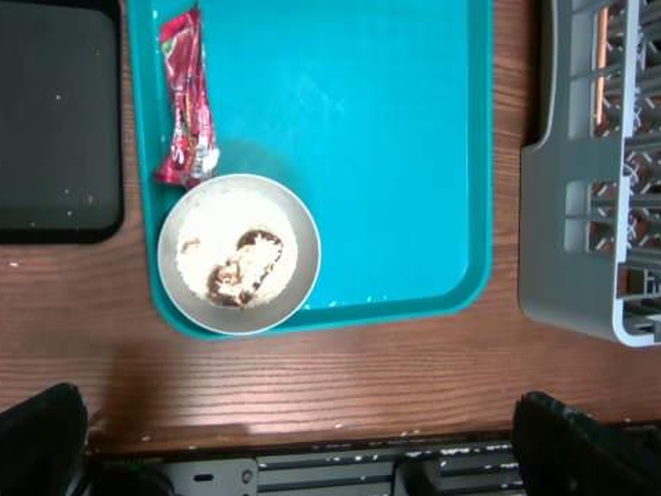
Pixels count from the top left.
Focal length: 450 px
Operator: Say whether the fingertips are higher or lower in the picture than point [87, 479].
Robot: Higher
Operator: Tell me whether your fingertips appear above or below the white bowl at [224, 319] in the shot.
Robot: Below
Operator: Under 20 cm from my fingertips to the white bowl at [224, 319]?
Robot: No
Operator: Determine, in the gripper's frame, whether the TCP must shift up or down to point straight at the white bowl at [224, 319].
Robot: Down
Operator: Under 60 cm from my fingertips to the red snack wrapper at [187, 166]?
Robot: Yes
